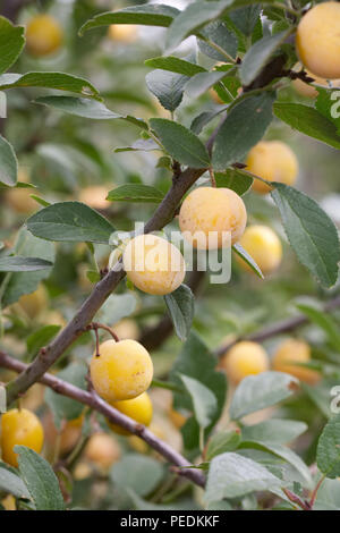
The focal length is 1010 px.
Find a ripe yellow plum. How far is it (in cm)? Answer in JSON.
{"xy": [212, 218], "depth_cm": 39.4}
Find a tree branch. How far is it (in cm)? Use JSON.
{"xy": [116, 277], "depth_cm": 41.6}
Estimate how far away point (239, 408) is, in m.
0.561
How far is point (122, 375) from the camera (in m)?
0.430
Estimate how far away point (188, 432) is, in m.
0.590
